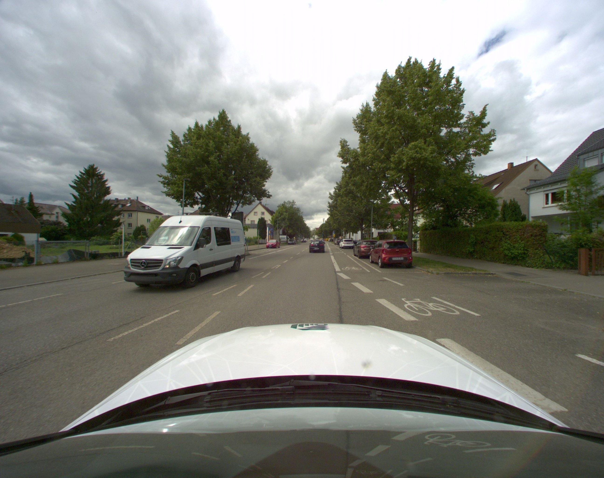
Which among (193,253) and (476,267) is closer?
(193,253)

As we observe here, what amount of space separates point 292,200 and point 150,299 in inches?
2428

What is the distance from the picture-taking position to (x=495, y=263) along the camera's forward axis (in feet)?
39.0

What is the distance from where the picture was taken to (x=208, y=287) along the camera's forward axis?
7478mm

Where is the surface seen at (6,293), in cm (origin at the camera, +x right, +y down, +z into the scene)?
(-895, 164, 674)

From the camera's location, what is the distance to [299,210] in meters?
67.4

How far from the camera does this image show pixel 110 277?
372 inches

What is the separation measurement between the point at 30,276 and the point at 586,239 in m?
23.4

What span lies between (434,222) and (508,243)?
9.62m

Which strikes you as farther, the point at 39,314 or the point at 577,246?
the point at 577,246

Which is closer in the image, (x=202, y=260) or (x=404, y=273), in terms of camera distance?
(x=202, y=260)

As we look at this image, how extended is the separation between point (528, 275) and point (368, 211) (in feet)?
87.4

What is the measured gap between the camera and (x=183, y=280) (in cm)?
759

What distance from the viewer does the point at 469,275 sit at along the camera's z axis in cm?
915

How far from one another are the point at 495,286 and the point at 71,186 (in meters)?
79.4

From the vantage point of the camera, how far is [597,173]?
1755 centimetres

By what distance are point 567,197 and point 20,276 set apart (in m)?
33.3

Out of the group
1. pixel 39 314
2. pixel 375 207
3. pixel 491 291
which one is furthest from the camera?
pixel 375 207

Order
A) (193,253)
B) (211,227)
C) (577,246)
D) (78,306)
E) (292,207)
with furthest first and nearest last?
1. (292,207)
2. (577,246)
3. (211,227)
4. (193,253)
5. (78,306)

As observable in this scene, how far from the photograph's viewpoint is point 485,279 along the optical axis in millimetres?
8473

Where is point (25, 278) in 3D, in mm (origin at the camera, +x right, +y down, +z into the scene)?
(-11002, 1559, 8861)

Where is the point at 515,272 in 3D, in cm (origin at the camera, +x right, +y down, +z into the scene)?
(854, 139, 923)

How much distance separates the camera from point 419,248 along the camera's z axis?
2202cm
